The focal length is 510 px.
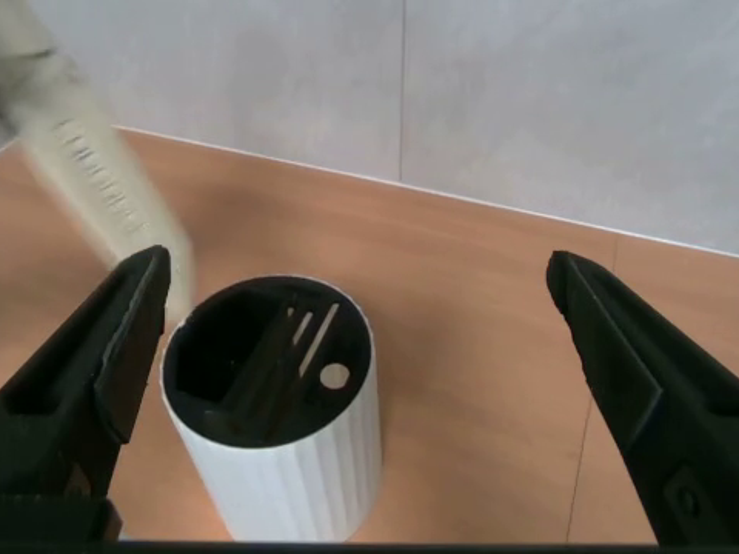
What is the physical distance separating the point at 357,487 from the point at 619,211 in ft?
1.749

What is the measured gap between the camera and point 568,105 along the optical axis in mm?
634

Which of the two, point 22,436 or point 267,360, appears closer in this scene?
point 22,436

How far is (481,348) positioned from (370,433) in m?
0.271

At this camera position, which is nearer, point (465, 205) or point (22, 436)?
point (22, 436)

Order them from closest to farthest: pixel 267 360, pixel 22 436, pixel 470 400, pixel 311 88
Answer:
pixel 22 436 < pixel 267 360 < pixel 470 400 < pixel 311 88

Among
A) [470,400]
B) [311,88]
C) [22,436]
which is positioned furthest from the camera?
[311,88]

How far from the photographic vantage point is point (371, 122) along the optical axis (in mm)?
752

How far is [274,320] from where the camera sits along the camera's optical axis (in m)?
0.374

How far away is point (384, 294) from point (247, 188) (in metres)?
0.343

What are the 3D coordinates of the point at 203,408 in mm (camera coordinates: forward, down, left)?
(324, 87, 109)

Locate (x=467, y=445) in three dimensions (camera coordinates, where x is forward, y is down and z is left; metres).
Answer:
(0.518, 0.170, -0.097)

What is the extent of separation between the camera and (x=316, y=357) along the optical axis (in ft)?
1.145

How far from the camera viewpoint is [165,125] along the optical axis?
0.922 m

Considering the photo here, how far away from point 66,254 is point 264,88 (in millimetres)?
403

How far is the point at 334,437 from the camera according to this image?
1.034 ft

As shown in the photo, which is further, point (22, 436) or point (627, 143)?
point (627, 143)

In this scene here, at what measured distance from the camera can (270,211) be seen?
0.807 m

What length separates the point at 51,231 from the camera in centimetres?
78.7

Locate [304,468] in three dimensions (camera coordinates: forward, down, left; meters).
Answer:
(0.309, 0.119, 0.041)

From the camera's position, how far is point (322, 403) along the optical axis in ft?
1.072

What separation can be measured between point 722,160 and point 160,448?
706 mm

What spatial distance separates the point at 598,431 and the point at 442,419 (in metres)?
0.155
